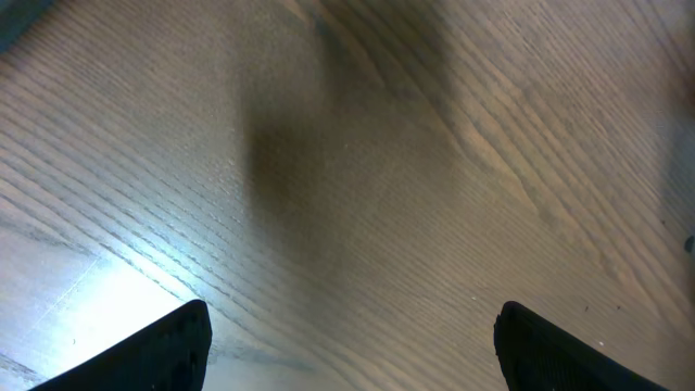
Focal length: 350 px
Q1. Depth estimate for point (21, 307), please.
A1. It's 0.18 meters away.

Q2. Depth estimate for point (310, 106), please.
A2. It's 0.22 meters away.

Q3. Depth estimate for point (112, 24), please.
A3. It's 0.19 meters away.

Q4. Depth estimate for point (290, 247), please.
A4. It's 0.22 meters away.

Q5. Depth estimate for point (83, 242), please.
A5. It's 0.19 meters away.

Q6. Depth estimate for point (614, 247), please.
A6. It's 0.31 meters away.

